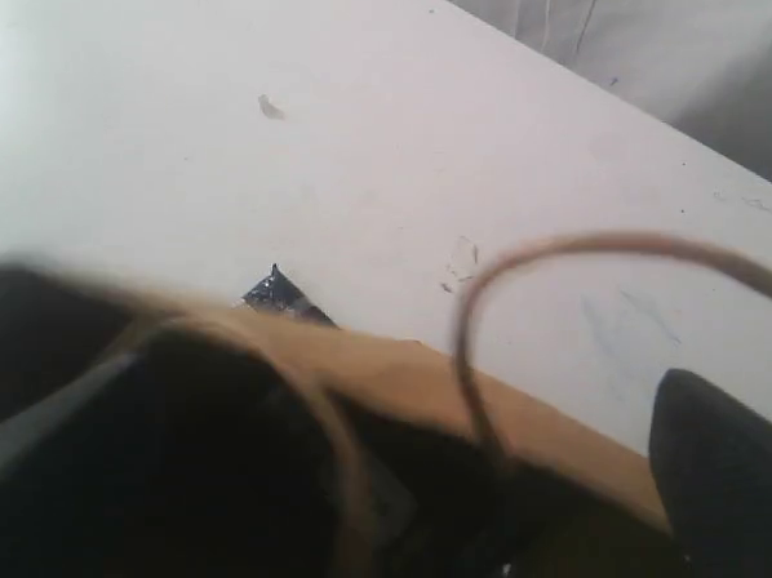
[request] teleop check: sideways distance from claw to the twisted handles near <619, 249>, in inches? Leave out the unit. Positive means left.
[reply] -6.3
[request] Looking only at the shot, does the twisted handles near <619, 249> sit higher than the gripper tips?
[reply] yes
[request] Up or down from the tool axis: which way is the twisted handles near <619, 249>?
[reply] down
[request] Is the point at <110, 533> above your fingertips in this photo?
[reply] no
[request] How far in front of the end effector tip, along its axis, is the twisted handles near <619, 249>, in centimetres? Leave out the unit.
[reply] 34.1
